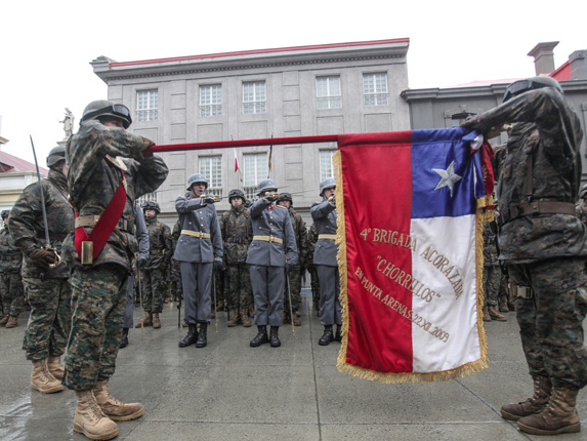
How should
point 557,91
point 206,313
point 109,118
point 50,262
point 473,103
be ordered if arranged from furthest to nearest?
1. point 473,103
2. point 206,313
3. point 50,262
4. point 109,118
5. point 557,91

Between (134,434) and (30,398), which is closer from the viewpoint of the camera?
(134,434)

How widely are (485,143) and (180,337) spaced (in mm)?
4714

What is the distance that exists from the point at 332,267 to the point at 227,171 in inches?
493

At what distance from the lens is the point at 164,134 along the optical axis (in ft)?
56.4

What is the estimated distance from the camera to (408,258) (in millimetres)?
2607

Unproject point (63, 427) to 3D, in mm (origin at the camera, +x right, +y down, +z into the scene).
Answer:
(-1628, 1459, 2571)

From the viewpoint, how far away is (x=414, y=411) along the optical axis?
2.62 meters

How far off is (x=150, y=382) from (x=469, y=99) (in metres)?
17.4

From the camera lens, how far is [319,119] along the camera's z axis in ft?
54.6

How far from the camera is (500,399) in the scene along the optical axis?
2.79 metres

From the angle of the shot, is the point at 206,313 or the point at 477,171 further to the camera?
the point at 206,313

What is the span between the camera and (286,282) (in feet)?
22.8

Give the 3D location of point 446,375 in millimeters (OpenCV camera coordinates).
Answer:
(1073, 1091, 2499)

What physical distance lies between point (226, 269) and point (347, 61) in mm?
13204

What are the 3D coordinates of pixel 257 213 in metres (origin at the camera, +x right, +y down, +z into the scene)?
(-0.51, -0.10, 5.13)

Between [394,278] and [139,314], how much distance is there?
6801mm

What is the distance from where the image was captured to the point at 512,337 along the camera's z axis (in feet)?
15.9

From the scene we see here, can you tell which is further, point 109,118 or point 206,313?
point 206,313

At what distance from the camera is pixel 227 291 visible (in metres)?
6.85

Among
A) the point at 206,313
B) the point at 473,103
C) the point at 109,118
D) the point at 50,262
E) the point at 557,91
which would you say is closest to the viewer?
the point at 557,91

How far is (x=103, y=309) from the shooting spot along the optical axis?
102 inches

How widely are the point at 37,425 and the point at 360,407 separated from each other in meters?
2.33
